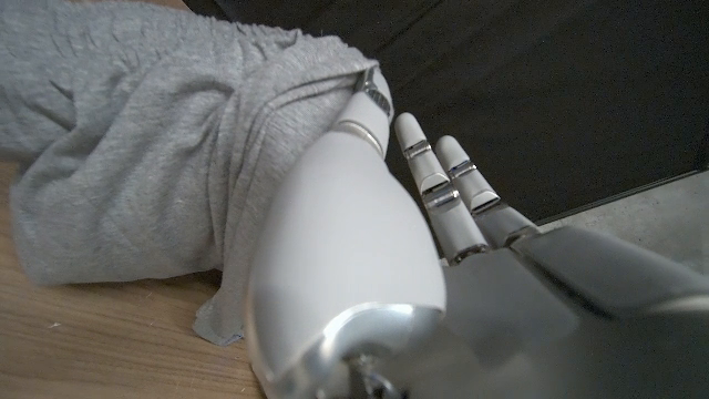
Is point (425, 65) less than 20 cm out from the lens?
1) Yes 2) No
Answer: 2
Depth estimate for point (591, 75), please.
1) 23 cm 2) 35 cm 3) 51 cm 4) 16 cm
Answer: 3
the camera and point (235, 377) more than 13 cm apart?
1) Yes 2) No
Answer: 1
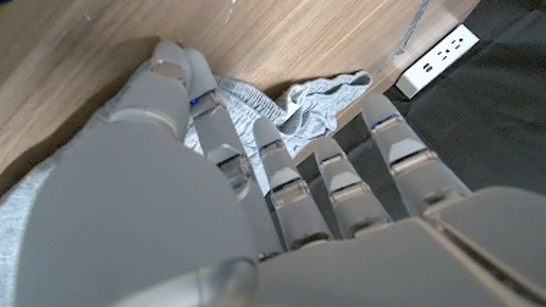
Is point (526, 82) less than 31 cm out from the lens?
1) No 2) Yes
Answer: 1
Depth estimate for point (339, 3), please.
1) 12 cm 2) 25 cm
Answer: 2
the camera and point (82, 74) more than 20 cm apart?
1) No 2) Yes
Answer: 1
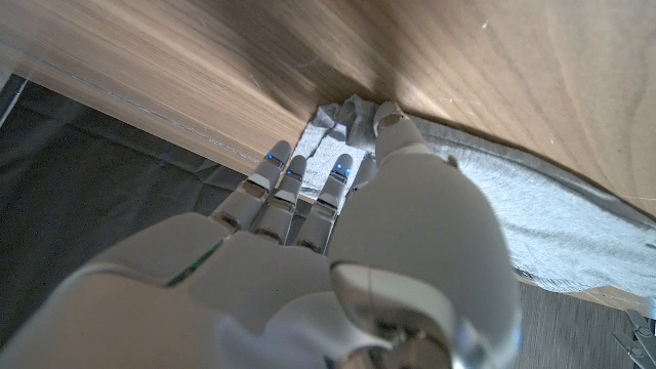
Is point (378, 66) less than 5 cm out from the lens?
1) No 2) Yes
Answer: 1
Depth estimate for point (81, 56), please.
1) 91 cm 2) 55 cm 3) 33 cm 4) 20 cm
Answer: 4
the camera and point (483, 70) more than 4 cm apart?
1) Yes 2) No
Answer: 1
